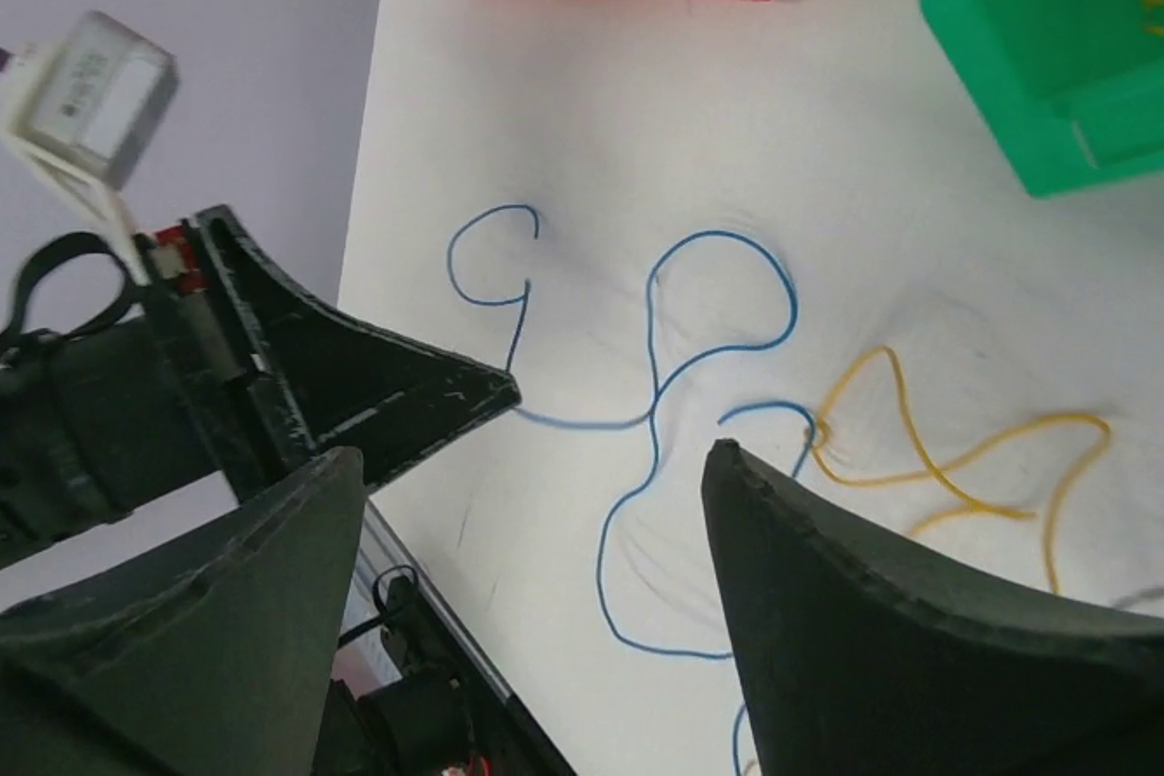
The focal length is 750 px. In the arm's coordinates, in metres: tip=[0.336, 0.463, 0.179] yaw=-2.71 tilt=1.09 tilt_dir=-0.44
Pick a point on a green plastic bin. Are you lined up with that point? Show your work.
Green plastic bin: at (1114, 99)
Going straight down, the gripper lands at: (915, 378)
Offset right in the image ≈ 0.061 m
Offset up in the image ≈ 0.074 m
Image right, in the arm's axes = (cos(yaw), sin(yaw)) = (cos(-2.71), sin(-2.71)) = (-0.908, -0.418)
Image up, in the arm's axes = (-sin(yaw), cos(yaw)) = (0.418, -0.908)
Move = offset right × image right + offset up × image up = 0.061 × (-0.908, -0.418) + 0.074 × (0.418, -0.908) = (-0.024, -0.093) m
Goal = tip + move = (0.336, 0.463) + (-0.024, -0.093) = (0.312, 0.370) m
Length of the move = √((-0.024)² + (-0.093)²) = 0.096 m
Lined up (within 0.02 m)? 0.096 ≥ 0.02, so no
